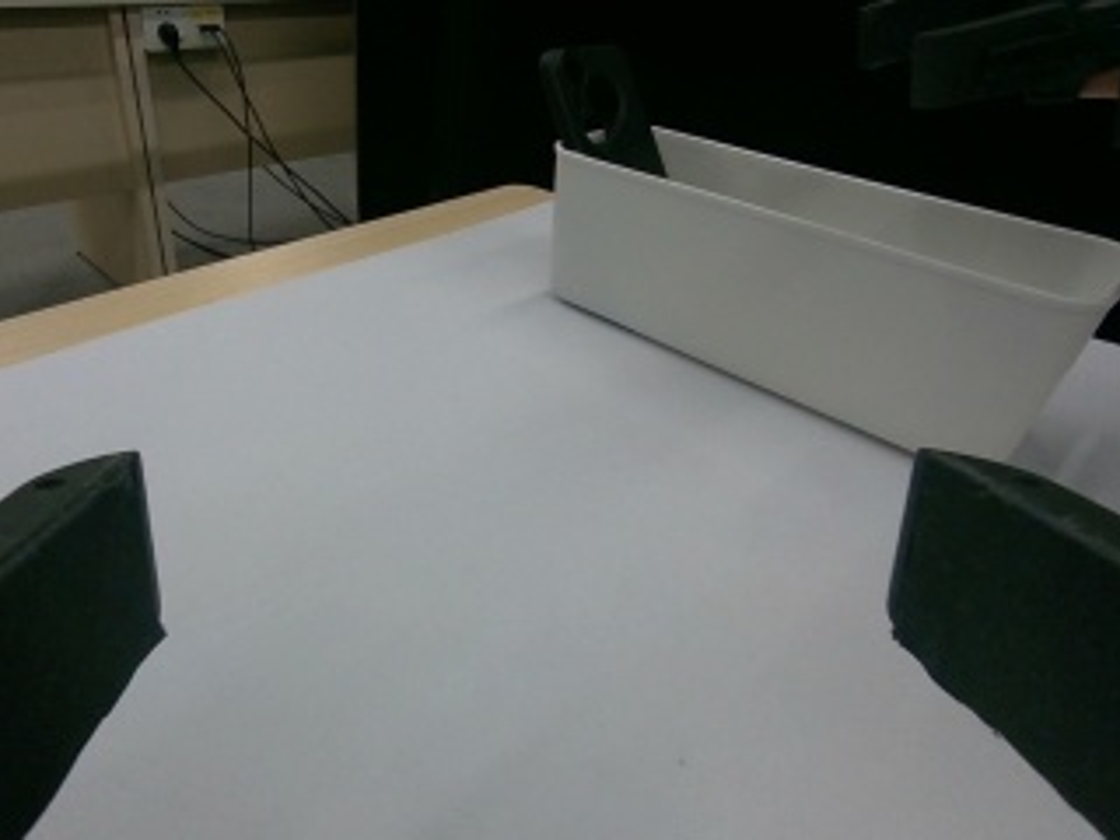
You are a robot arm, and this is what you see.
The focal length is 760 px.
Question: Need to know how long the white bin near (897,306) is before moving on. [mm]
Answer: 258 mm

